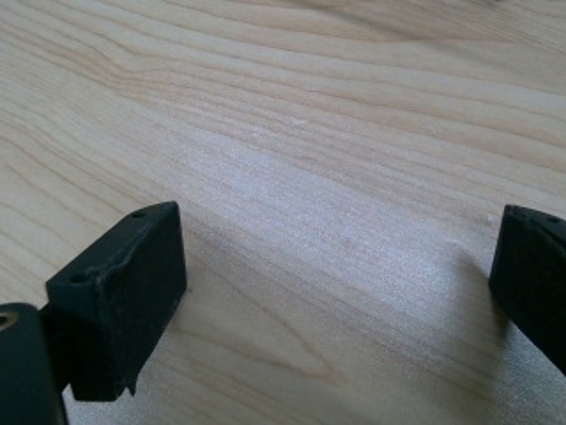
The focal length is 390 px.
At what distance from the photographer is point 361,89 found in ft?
0.428

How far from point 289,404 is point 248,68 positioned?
10.8cm

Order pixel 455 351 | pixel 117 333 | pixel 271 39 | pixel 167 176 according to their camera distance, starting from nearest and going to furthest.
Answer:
pixel 117 333 → pixel 455 351 → pixel 167 176 → pixel 271 39

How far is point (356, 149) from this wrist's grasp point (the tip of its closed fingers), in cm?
2.8

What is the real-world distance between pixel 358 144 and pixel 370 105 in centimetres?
1.7

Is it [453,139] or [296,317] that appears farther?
[453,139]

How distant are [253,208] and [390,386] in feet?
0.193

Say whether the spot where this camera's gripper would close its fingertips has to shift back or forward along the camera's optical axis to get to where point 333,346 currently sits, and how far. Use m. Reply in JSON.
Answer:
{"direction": "back", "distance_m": 0.018}

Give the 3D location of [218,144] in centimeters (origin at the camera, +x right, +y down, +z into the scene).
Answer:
(-2.0, -2.2, 12.3)

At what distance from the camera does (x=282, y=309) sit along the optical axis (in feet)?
0.324

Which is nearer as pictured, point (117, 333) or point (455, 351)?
point (117, 333)

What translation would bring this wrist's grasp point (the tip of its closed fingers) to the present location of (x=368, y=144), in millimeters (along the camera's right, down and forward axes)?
(12, -28, 8)

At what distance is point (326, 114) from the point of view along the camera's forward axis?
0.126m

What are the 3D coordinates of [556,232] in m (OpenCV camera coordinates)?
(0.052, 0.004, 0.070)

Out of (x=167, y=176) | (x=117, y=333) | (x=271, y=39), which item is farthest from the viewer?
(x=271, y=39)

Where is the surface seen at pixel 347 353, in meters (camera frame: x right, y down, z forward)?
(0.016, 0.034, 0.093)

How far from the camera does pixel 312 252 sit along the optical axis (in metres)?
0.105

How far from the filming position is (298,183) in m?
0.115

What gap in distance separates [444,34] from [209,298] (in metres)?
0.126

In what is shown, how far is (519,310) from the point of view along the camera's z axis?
8.0cm

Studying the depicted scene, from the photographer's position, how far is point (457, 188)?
11.1 centimetres

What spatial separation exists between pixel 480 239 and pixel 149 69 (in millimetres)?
123

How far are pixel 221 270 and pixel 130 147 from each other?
0.052 metres

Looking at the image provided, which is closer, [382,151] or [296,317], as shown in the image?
[296,317]

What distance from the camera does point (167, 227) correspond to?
0.275 ft

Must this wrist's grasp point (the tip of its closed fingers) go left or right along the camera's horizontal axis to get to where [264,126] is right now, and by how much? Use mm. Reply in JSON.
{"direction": "left", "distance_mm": 21}

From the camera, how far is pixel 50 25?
152 mm
